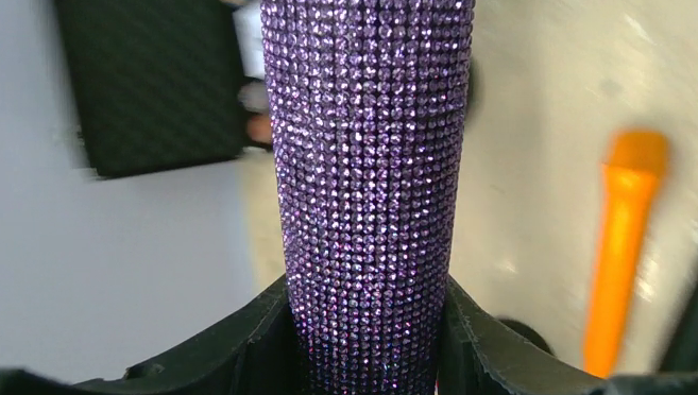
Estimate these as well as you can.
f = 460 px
### What distance separates the point at (357, 327) from the point at (116, 76) in cm?
61.8

### What distance separates the point at (222, 89) from the point at (448, 29) in cm?
63.2

### What distance separates the point at (533, 286) from the point at (695, 153) in cm?
19.2

### How far is the point at (533, 286) from where the picture was taken in cm?
45.3

### Guess how far the point at (695, 153) is from the lens. I need it in cm.
34.2

### Depth estimate for the point at (222, 89), please. I need it in cm.
66.5

### What depth does the camera see the point at (116, 76) at in cm?
60.8

